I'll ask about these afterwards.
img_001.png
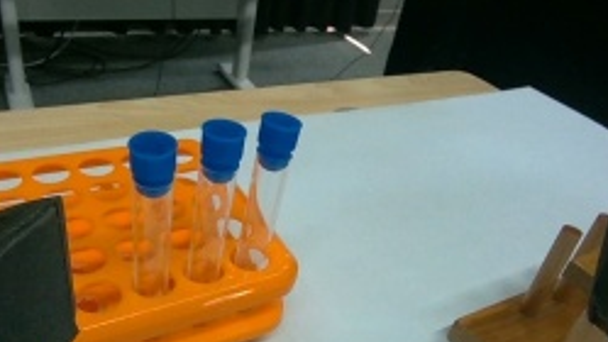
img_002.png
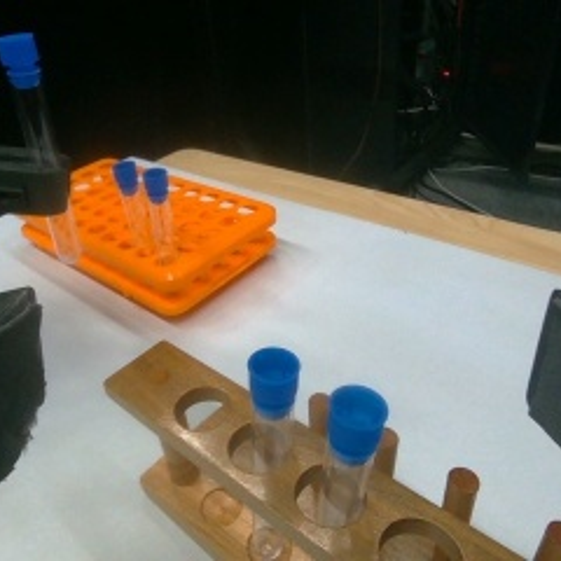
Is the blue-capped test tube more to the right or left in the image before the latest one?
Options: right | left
left
